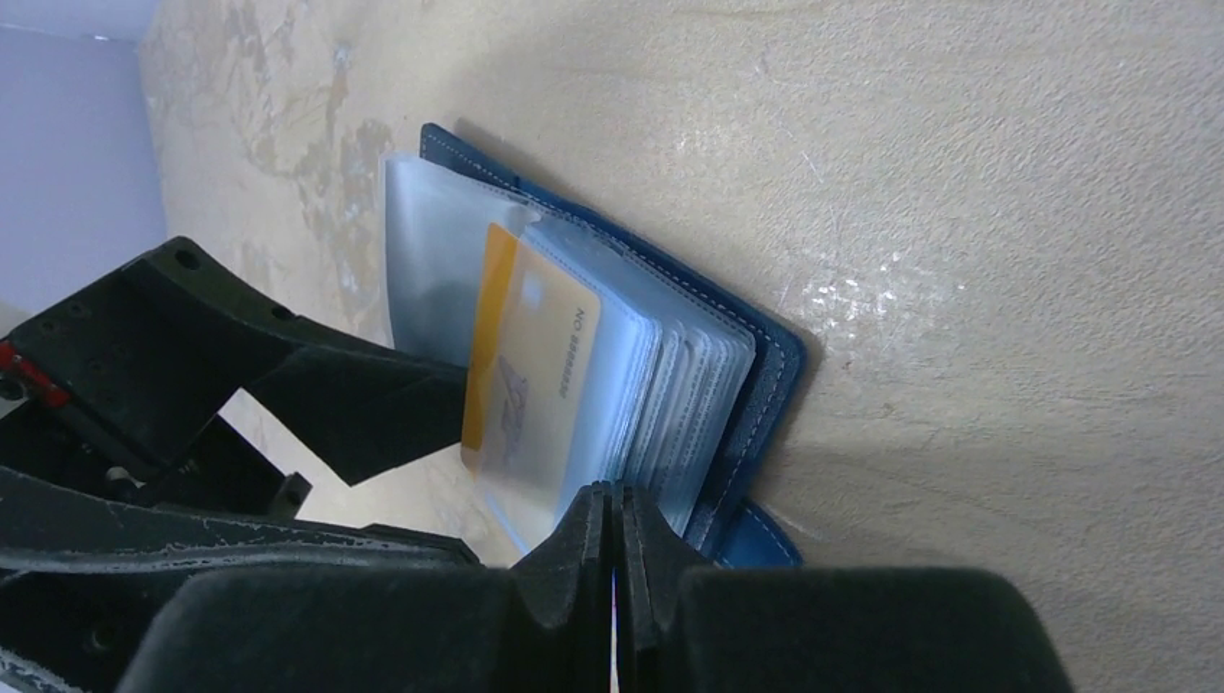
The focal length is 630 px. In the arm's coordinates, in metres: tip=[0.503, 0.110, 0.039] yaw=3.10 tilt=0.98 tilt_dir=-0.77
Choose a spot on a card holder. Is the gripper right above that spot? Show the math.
Card holder: pixel (732, 533)
Spot straight below the gripper: (686, 482)
Error right in the image ≈ 0.017 m
Error up in the image ≈ -0.007 m
Image right, in the arm's axes = (cos(yaw), sin(yaw)) = (cos(3.10), sin(3.10)) = (-0.999, 0.042)
Image up, in the arm's axes = (-sin(yaw), cos(yaw)) = (-0.042, -0.999)
Move = error right × image right + error up × image up = 0.017 × (-0.999, 0.042) + (-0.007) × (-0.042, -0.999) = (-0.017, 0.008) m
New position = tip + move = (0.503, 0.110) + (-0.017, 0.008) = (0.486, 0.118) m
Length of the move = √((-0.017)² + 0.008²) = 0.019 m
Lined up (within 0.02 m)? 0.019 < 0.02, so yes
